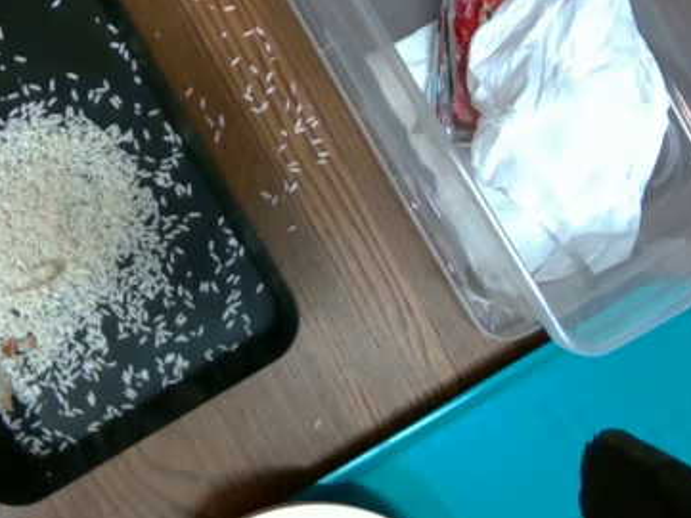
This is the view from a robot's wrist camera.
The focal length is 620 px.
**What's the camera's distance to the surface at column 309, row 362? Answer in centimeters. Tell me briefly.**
Somewhere near 36.5cm.

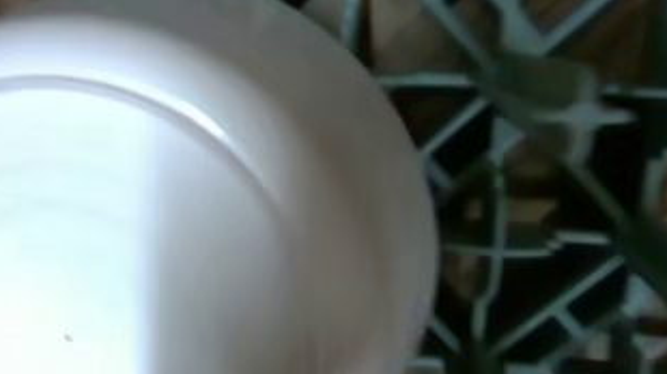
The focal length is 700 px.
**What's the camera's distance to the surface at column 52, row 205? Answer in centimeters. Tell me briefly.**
Somewhere near 10.1cm.

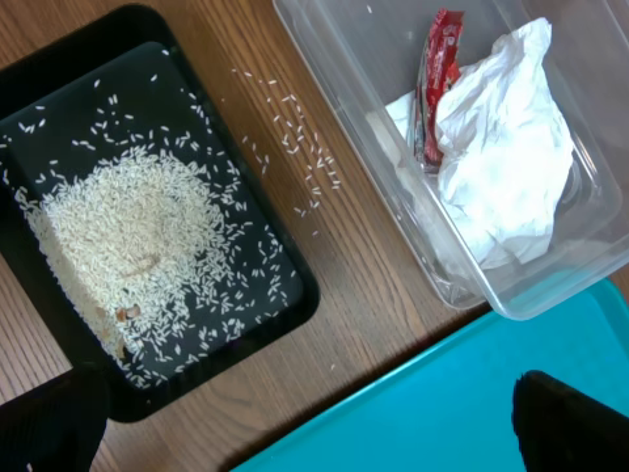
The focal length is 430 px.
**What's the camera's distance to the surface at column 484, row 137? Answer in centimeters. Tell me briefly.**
Somewhere near 32.4cm.

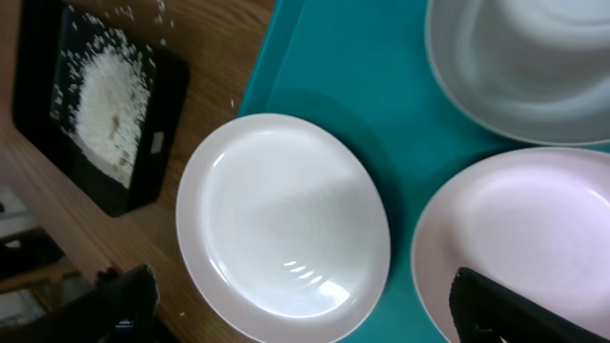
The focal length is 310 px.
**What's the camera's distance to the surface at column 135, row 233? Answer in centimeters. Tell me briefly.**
Somewhere near 37.4cm.

